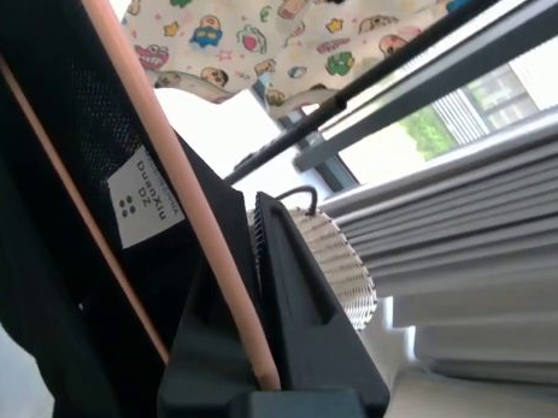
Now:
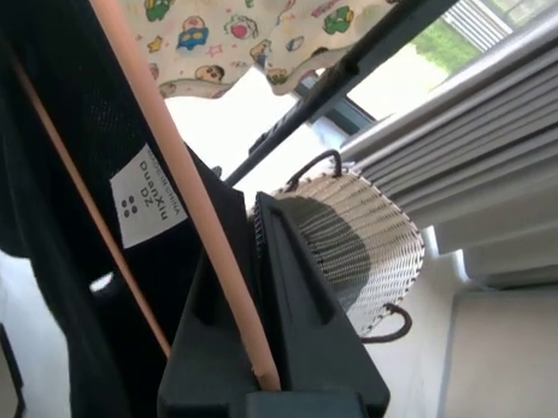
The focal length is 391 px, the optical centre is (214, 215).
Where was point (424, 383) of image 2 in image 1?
out of view
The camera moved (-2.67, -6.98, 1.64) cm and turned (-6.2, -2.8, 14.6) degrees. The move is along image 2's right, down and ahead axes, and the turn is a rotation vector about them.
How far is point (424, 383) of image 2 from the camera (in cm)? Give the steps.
In image 1: out of view, so can't triangulate
Depth by eye ≈ 125.6 cm
